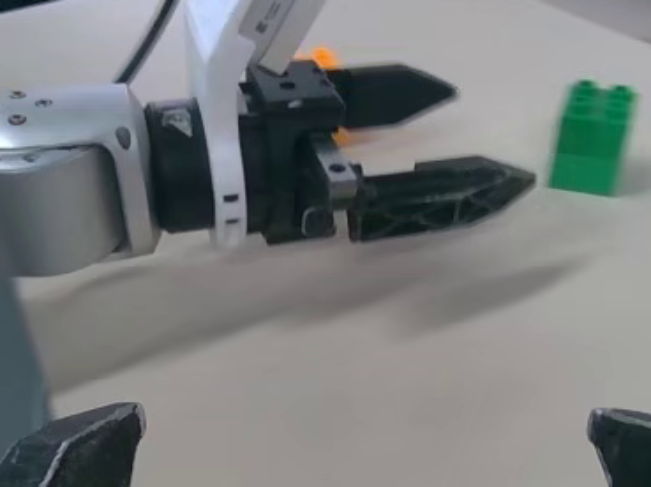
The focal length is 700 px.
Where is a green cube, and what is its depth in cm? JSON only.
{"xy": [591, 140], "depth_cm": 30.3}
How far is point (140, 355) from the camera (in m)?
0.268
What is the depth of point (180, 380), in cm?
25.6
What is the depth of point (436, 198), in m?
0.250
